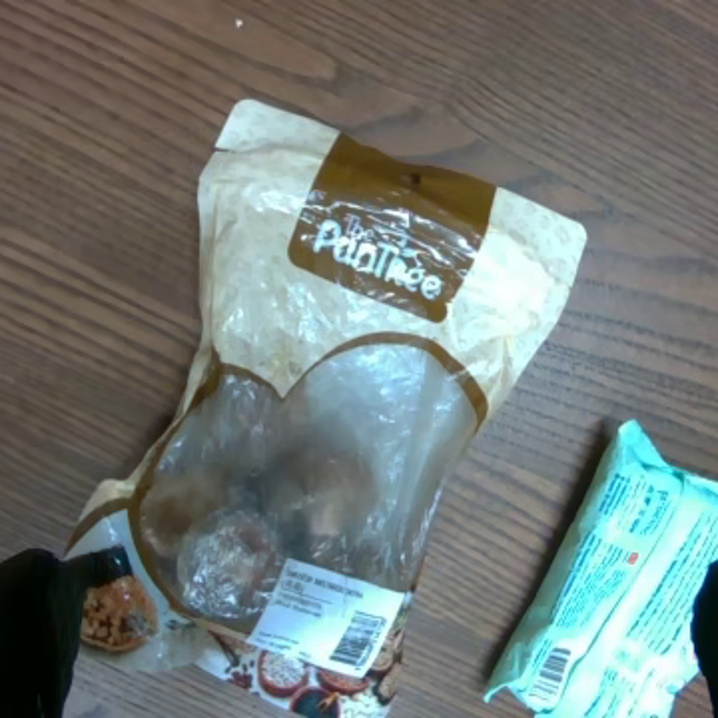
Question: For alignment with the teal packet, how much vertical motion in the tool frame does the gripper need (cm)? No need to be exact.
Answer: 15cm down.

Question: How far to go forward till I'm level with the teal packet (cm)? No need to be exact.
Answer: 11cm.

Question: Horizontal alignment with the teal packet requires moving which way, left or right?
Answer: Right.

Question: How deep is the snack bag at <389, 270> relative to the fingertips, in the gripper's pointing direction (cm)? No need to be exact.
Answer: 17cm.

